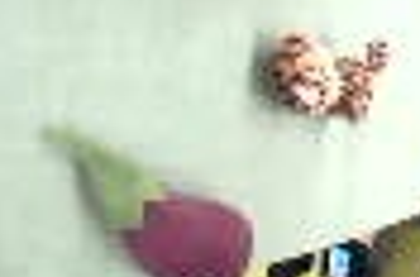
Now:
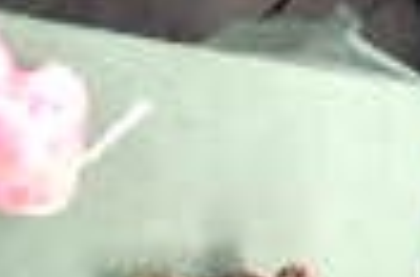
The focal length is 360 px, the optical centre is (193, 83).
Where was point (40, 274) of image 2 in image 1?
[226, 24]
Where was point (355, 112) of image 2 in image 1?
out of view
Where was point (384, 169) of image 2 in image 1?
[419, 36]
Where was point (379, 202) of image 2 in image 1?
[416, 59]
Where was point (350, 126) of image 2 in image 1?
out of view
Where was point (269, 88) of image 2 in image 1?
out of view
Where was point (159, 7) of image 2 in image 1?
out of view
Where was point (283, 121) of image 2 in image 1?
out of view
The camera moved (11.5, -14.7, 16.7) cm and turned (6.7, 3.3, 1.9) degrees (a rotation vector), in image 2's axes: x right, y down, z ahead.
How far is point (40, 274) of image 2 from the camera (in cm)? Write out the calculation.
Match in image 1: (226, 24)
Lens distortion: too large to triangulate
Estimated depth ≈ 21.3 cm
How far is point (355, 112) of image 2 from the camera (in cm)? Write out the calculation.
Match in image 1: out of view, so can't triangulate
Estimated depth ≈ 41.9 cm
